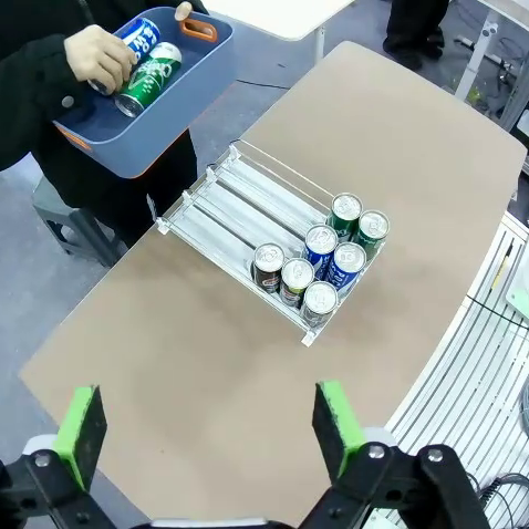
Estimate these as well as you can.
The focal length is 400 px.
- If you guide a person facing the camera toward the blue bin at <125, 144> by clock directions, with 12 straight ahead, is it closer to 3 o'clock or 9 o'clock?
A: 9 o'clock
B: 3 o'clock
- B: 3 o'clock
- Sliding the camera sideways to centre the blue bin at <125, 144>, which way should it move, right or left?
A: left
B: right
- A: left
